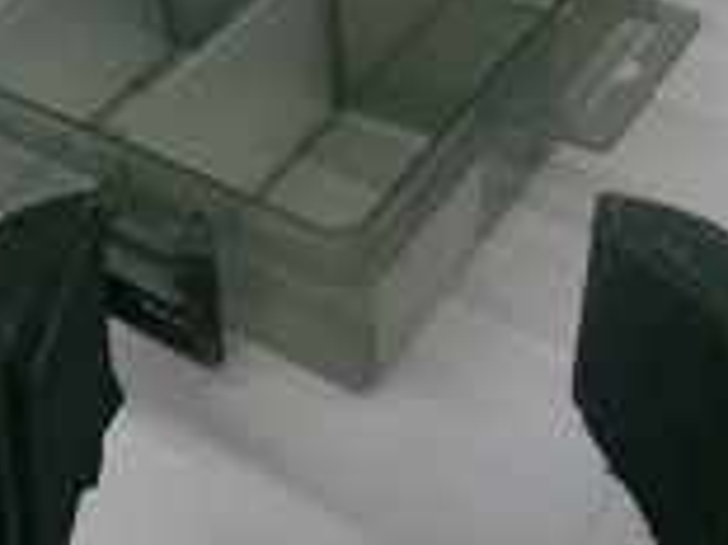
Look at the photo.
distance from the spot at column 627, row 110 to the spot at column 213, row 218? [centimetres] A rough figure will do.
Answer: Around 7 centimetres, point to point.
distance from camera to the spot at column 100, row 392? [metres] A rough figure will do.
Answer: 0.10 metres from the camera.
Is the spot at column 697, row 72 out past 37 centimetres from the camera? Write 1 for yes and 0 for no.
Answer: 0
